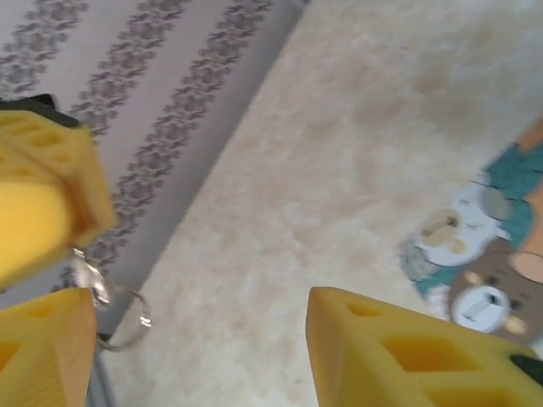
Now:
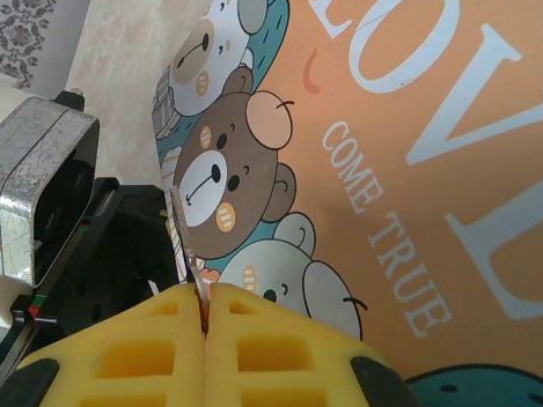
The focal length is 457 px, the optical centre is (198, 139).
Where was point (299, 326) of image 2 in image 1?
on the gripper
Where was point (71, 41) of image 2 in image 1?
[227, 117]
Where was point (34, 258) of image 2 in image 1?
moved
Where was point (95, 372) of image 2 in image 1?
on the gripper
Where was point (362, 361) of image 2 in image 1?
on the gripper
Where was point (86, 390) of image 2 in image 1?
on the gripper
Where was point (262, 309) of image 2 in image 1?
on the gripper
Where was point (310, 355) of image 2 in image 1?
on the gripper
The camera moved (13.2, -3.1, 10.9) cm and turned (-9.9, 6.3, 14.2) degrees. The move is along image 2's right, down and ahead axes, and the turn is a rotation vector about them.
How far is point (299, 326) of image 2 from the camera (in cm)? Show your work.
Match in image 1: it moves with the camera, so can't triangulate
Depth: about 7.2 cm
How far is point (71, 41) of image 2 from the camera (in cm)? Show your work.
Match in image 1: (227, 117)
Lens distortion: small
With the camera's turn undone = (227, 117) rotated by (9.9, -6.3, -14.2) degrees = (161, 37)
Shift in x = 161 - 71 = 90 px
Pixels from centre = 161 - 198 = -37 px
Depth = (focal length * move right - pixels from centre * move ahead) / shift = (457 * 13.2 - (-37) * 10.9) / 90 = (6032.4 - (-403.3)) / 90 = 6435.7 / 90 = 71.5 cm
